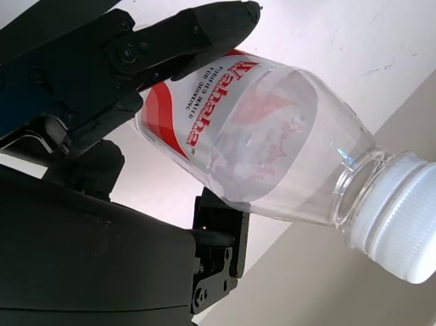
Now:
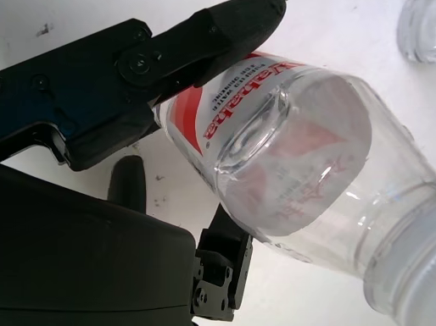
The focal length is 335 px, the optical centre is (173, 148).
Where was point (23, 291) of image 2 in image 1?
on the gripper
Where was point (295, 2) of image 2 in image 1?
out of view
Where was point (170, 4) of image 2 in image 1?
out of view
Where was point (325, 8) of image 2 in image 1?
out of view
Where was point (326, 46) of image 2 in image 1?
out of view
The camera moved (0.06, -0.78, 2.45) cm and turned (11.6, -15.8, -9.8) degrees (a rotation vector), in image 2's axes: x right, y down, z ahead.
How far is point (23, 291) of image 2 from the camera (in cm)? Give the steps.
In image 1: it moves with the camera, so can't triangulate
Depth by eye ≈ 5.5 cm
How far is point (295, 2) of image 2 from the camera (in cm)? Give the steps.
In image 1: out of view, so can't triangulate
Depth by eye ≈ 21.0 cm
